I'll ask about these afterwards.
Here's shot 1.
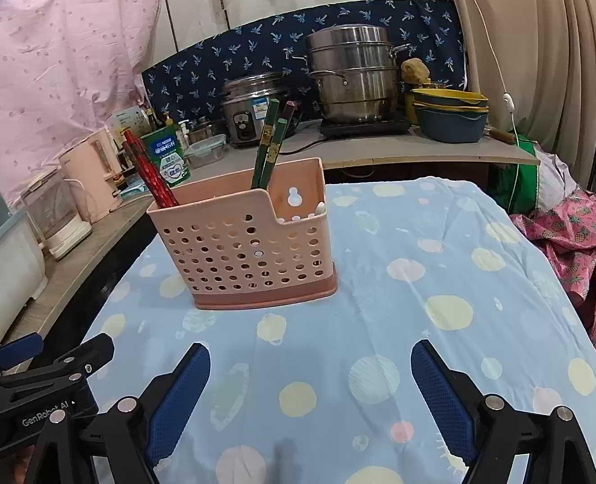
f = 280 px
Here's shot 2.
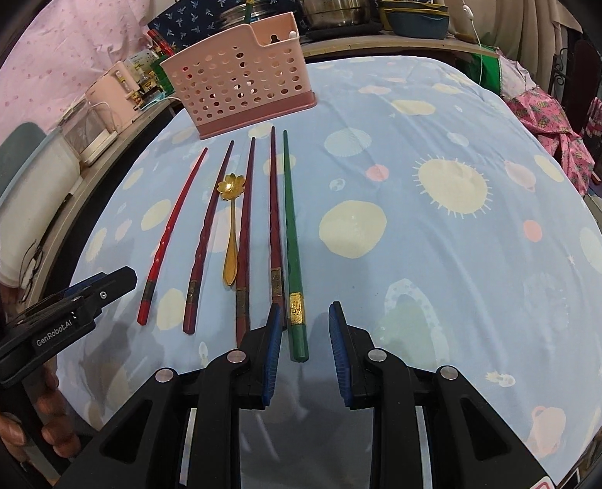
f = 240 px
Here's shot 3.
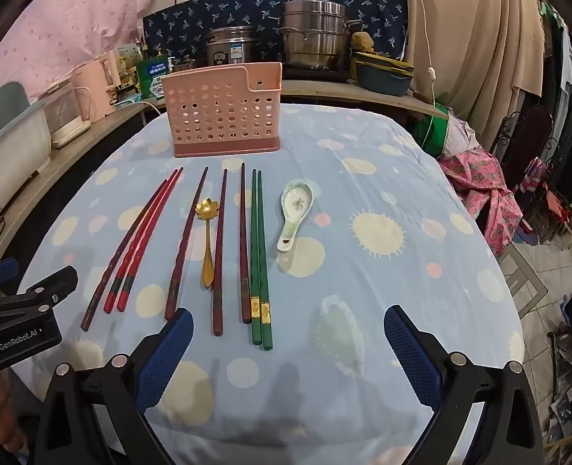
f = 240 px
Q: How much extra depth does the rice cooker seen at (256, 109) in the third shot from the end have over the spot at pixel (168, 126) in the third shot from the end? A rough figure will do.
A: Approximately 142mm.
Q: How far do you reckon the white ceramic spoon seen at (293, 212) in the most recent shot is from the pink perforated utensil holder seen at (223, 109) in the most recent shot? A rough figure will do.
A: I'd say 199mm.
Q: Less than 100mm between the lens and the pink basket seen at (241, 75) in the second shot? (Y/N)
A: N.
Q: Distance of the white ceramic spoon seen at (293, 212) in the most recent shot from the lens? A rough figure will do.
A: Estimated at 269mm.
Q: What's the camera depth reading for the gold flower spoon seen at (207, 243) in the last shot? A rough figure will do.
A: The depth is 236mm.
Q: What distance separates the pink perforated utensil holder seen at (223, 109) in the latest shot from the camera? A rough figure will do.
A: Its depth is about 315mm.
